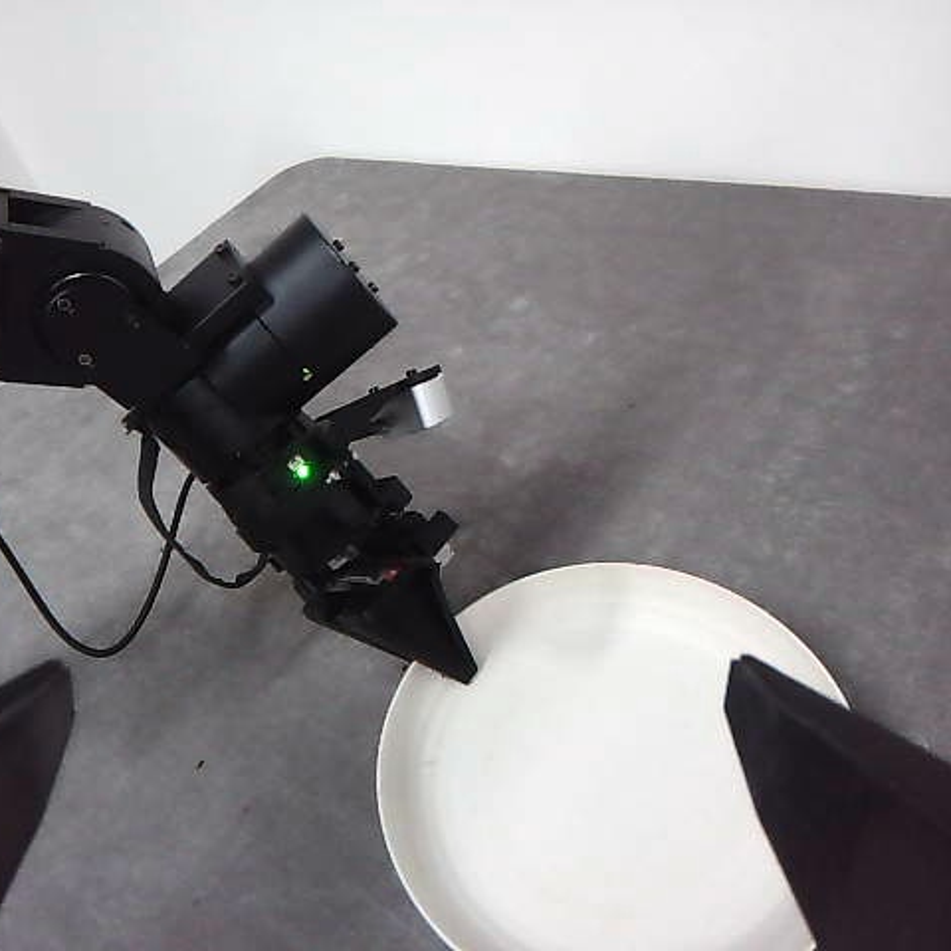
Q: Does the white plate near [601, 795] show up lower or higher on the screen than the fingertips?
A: lower
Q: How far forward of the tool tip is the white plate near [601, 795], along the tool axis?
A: approx. 8.8 inches
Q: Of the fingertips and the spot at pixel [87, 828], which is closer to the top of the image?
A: the fingertips
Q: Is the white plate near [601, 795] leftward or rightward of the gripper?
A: right
